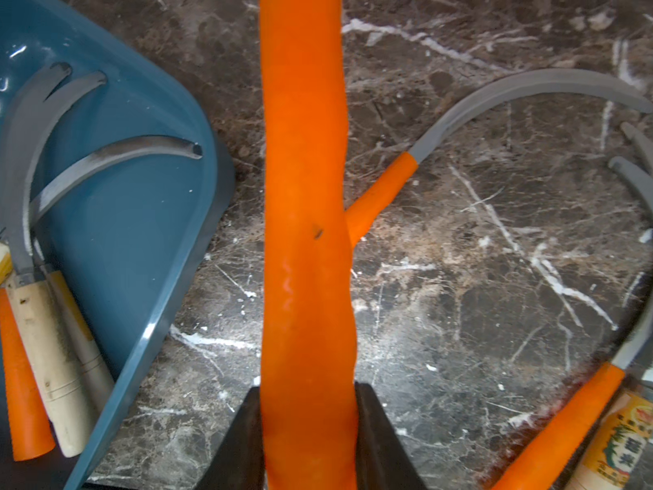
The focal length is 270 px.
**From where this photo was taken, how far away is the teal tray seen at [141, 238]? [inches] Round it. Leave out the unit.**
9

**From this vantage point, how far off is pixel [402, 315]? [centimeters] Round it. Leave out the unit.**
23

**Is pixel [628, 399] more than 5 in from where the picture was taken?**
yes

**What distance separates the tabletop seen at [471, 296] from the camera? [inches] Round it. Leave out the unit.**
9

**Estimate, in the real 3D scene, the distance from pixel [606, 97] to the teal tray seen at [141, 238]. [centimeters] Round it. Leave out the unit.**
37

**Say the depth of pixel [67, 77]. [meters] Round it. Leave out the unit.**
0.21

